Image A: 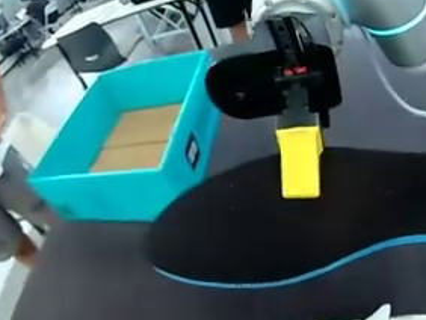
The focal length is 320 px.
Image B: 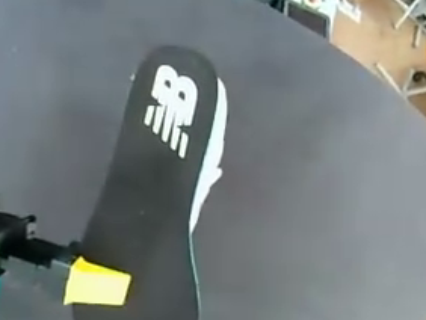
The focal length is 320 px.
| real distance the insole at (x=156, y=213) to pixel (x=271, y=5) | 1121 millimetres |
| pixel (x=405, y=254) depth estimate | 612 millimetres |
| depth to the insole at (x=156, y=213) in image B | 192 millimetres |
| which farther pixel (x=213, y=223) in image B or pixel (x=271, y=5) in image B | pixel (x=271, y=5) in image B |
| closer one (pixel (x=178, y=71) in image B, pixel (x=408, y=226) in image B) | pixel (x=178, y=71) in image B |
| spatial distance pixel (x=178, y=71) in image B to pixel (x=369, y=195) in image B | 521 millimetres |
